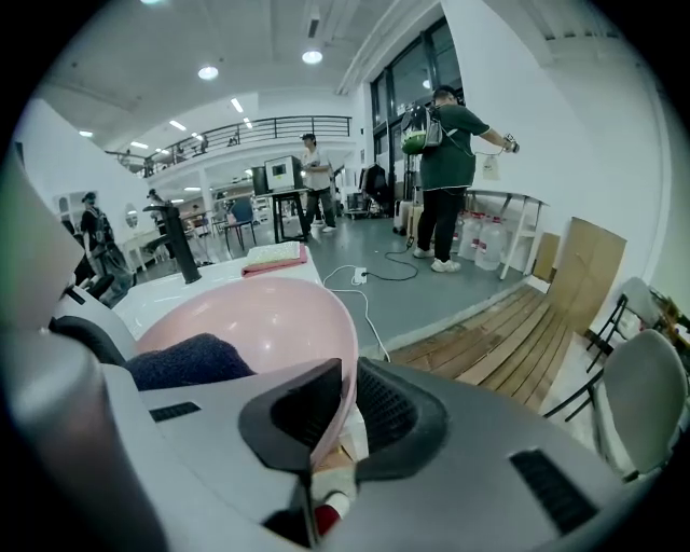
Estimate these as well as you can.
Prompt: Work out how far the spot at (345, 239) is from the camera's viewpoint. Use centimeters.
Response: About 236.6 centimeters

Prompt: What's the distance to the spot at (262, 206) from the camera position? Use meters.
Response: About 5.171 meters

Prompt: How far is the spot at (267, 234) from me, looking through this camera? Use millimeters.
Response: About 3262 millimeters

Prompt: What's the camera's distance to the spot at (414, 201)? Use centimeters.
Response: About 240.7 centimeters

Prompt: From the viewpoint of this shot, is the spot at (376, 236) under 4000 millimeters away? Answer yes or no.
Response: Yes

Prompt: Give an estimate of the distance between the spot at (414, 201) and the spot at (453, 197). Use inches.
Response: About 58.1 inches

